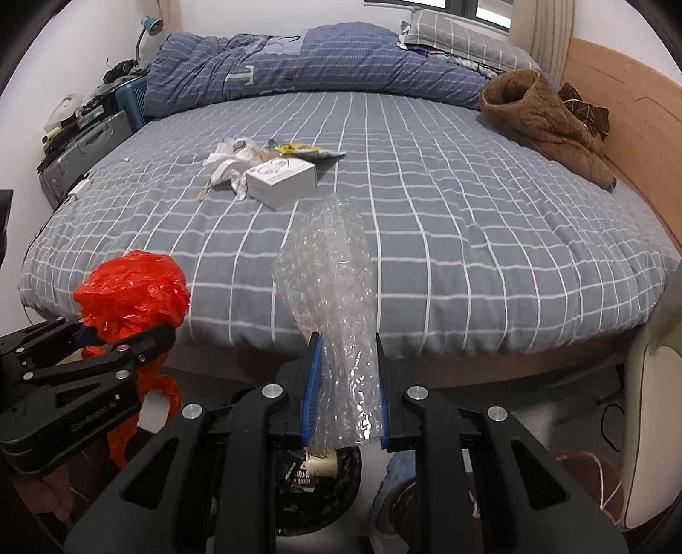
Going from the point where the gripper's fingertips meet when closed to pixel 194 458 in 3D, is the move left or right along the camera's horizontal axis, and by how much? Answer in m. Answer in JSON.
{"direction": "left", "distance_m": 0.039}

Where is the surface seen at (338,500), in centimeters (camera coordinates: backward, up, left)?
(-32.1, -37.0, 1.4)

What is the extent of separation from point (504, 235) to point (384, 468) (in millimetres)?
590

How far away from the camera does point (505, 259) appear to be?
269 millimetres

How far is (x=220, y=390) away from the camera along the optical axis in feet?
2.122

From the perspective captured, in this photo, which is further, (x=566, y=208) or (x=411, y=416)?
(x=566, y=208)

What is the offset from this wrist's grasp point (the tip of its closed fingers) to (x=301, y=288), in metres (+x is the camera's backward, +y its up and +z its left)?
(-0.011, 0.031, 0.026)

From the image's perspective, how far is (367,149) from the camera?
430mm

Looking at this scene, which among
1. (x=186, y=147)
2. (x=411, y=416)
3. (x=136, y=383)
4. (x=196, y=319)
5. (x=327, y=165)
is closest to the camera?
(x=411, y=416)

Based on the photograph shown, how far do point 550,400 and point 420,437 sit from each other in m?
0.906

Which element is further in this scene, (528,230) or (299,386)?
(528,230)

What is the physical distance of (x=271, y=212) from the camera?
1.021ft

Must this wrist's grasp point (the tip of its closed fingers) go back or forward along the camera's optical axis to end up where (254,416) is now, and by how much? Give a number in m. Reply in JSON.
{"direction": "back", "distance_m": 0.065}

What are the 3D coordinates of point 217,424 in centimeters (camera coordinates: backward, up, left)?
(-6.4, -4.5, 4.0)

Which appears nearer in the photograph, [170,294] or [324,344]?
[324,344]

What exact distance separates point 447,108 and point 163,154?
2.974ft

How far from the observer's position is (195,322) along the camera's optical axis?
23.9 centimetres

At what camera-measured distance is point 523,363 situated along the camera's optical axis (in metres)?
0.366

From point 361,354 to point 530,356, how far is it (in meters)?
0.413

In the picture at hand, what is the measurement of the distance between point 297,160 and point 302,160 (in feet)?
0.072

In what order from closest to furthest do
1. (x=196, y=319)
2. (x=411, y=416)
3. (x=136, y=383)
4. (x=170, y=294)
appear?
1. (x=411, y=416)
2. (x=136, y=383)
3. (x=170, y=294)
4. (x=196, y=319)

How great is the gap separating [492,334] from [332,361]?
8.63 inches

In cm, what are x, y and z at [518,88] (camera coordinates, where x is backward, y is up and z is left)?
(-49.8, 56.4, -50.9)

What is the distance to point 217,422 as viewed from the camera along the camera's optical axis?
0.065 m

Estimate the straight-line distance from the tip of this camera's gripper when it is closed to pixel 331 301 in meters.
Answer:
0.033

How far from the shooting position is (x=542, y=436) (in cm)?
53.1

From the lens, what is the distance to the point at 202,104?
802 mm
